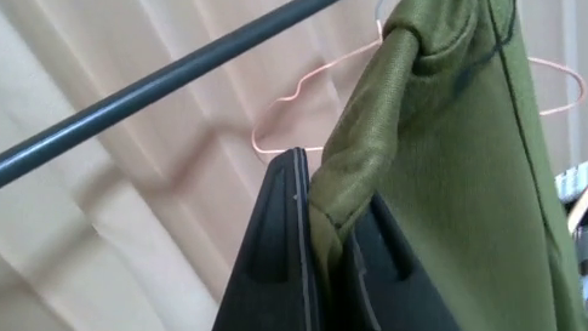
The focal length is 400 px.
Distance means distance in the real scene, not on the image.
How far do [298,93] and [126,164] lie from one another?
262 mm

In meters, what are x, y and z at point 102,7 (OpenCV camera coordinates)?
(-0.212, -0.174, 0.428)

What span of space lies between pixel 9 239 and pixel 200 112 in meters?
0.27

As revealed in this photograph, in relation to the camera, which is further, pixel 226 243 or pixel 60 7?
pixel 226 243

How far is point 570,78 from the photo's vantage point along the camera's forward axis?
1035 millimetres

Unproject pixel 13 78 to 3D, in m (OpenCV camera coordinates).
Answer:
(-0.269, -0.084, 0.367)

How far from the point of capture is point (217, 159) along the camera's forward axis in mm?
533

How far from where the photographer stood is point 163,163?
50.0cm

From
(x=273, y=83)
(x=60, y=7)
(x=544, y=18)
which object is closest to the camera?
(x=60, y=7)

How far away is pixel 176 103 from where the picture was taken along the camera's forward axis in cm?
48.8

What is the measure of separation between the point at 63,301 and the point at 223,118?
12.51 inches

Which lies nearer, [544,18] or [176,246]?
[176,246]

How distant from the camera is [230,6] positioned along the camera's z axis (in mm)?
512

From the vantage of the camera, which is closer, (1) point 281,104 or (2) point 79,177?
(2) point 79,177

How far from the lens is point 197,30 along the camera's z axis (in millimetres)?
494

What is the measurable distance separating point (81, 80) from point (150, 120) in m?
0.09

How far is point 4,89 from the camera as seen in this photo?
1.204 feet

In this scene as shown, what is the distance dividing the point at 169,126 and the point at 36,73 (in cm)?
15.6

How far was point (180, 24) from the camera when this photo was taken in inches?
18.90

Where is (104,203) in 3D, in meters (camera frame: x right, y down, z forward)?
(-0.219, 0.043, 0.443)

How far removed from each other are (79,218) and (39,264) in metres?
0.08

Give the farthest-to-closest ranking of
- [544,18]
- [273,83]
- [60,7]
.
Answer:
[544,18], [273,83], [60,7]

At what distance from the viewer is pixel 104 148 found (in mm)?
433
